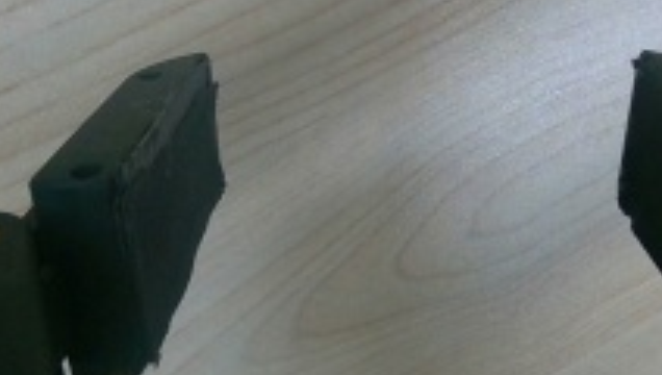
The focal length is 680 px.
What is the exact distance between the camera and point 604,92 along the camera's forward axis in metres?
0.166

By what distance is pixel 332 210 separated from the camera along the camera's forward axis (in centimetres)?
17.1

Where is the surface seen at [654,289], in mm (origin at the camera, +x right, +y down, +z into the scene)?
(87, 27, 179)

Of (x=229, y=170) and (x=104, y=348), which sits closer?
(x=104, y=348)

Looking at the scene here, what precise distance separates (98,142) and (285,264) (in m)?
0.096

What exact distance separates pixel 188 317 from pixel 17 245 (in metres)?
0.105

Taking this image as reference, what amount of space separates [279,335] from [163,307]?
9.4cm

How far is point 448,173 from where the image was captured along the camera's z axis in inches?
6.69

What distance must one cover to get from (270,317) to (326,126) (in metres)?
0.051

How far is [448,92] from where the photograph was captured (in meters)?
0.165

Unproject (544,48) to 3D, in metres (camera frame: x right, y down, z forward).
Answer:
(0.053, -0.034, 0.163)

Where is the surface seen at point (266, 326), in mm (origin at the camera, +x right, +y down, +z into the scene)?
(-16, 35, 178)

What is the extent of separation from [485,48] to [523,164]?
0.031 metres

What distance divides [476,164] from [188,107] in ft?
0.304

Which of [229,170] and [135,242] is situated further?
[229,170]

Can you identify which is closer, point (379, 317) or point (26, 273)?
point (26, 273)

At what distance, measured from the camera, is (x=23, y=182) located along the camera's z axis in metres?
0.167

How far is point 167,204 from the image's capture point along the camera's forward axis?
0.089m

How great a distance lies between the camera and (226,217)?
0.171 meters

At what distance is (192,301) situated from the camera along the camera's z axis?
176mm

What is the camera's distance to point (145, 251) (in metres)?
0.081
